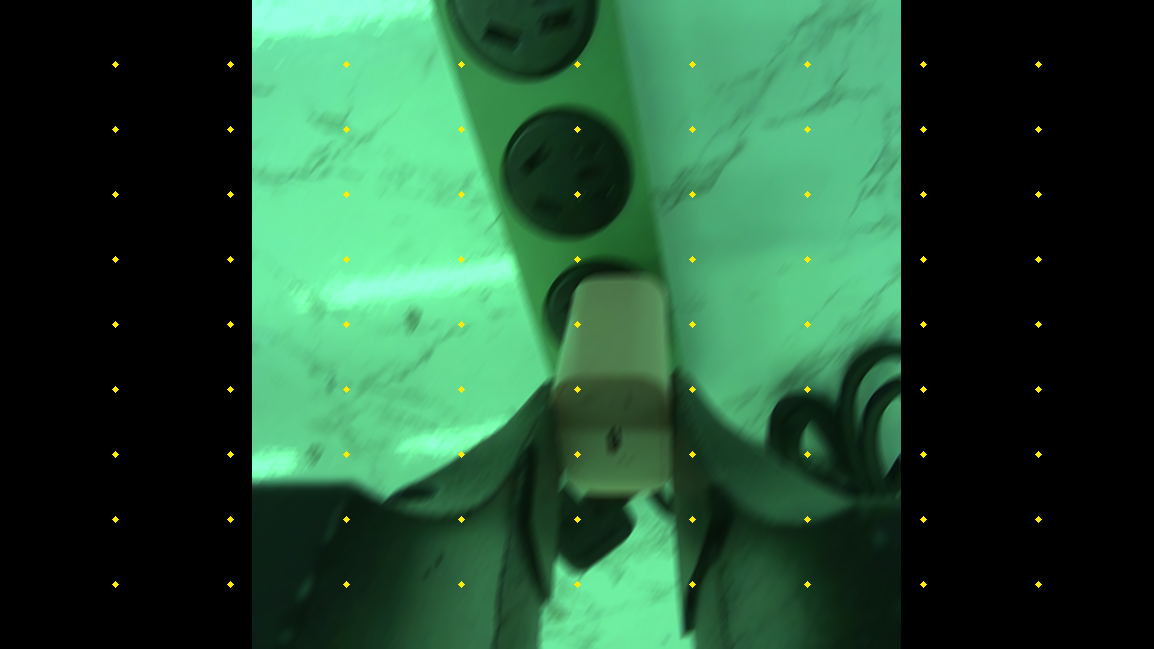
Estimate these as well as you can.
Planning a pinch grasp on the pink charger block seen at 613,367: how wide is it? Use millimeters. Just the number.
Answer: 26
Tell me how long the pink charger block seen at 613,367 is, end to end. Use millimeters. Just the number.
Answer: 58
